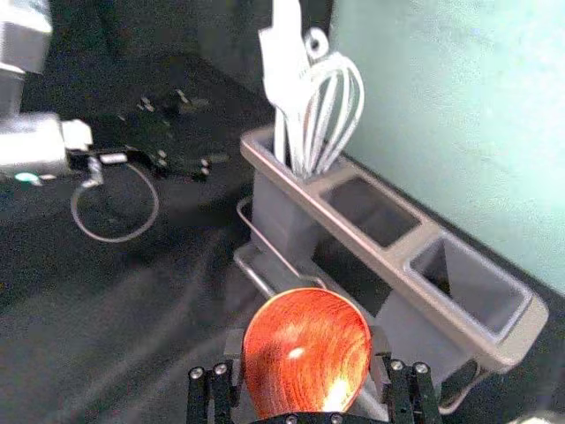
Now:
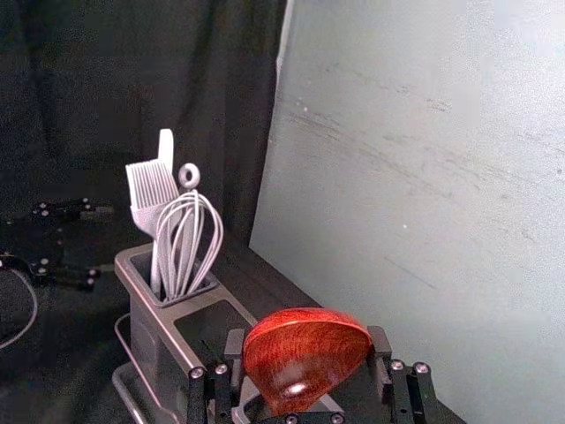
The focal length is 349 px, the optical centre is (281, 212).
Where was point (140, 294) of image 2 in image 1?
[279, 172]
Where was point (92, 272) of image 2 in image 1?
[204, 163]
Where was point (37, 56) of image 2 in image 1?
out of view
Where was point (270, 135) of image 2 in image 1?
[333, 20]
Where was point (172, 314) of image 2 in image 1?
[316, 189]
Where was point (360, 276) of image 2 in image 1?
[433, 169]
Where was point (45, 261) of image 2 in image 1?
[162, 153]
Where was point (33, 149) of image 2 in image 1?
[100, 55]
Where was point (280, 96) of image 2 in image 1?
out of view
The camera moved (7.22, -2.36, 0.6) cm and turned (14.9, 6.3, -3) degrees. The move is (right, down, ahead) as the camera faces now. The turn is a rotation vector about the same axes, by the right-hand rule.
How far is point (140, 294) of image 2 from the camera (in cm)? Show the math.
Match in image 1: (279, 172)
Lens distortion: small
With the camera's turn undone = (279, 172) rotated by (-14.9, -6.3, 3) degrees = (240, 262)
Disparity in x = 240 - 140 = 100 px
Pixels from centre = 240 - 281 = -41 px
Depth = (focal length * move right - pixels from centre * move ahead) / disparity = (349 * 7.22 - (-41) * 0.6) / 100 = (2519.78 - (-24.6)) / 100 = 2544.38 / 100 = 25.4 cm
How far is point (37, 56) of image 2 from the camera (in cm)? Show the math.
Match in image 1: out of view, so can't triangulate
Estimated depth ≈ 60.3 cm
